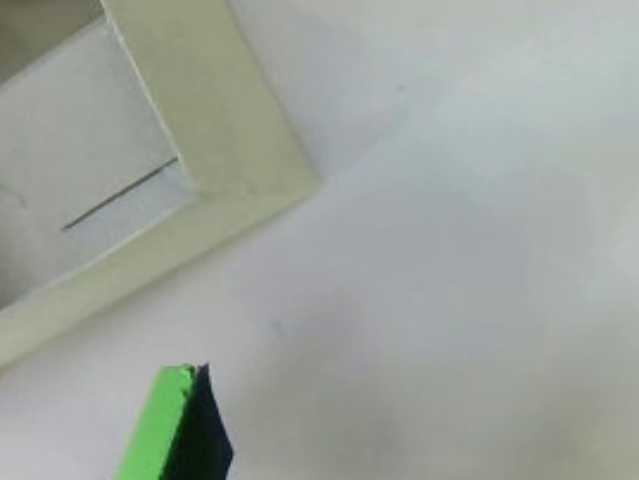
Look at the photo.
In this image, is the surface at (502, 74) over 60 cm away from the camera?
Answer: No.
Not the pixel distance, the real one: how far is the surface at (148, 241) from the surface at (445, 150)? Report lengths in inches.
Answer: Roughly 3.7 in.
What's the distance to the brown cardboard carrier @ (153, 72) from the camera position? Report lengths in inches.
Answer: Roughly 7.1 in.
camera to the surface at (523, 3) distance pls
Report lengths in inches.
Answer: Roughly 9.3 in.
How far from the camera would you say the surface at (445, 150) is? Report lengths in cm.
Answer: Roughly 24.4 cm.
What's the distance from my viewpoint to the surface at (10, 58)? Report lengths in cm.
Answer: Roughly 26.6 cm.
